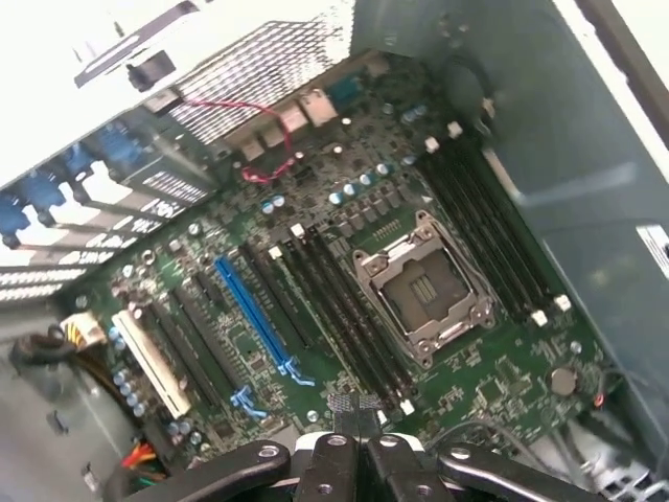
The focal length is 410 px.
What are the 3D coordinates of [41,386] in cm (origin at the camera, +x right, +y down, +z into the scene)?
(-18.1, 8.1, 25.1)

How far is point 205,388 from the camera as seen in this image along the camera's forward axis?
0.975ft

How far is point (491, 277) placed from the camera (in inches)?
12.04

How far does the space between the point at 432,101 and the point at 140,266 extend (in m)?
0.252

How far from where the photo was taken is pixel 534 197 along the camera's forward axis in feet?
0.934

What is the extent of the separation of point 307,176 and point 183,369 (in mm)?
169

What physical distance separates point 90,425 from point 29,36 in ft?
0.983

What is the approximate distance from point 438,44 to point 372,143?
0.259 ft

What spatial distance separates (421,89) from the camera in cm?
31.0

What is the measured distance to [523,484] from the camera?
0.289ft

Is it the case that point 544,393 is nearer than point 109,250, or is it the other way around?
point 109,250

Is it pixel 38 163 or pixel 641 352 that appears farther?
pixel 641 352

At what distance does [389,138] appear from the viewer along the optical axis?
1.017 ft

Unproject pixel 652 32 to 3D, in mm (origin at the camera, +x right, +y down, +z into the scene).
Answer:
(126, -88, 161)

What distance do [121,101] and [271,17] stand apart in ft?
0.219

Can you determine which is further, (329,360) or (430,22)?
(329,360)

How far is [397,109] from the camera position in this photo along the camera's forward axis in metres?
0.310

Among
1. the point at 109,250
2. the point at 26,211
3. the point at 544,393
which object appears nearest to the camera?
the point at 26,211

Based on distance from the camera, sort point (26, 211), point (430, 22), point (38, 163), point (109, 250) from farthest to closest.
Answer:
point (109, 250), point (430, 22), point (26, 211), point (38, 163)

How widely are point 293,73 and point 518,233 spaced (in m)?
0.199

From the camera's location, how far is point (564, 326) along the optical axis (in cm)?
31.0

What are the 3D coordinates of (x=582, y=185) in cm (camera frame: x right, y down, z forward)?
(13.9, -3.9, 22.8)

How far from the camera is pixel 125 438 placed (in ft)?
0.952
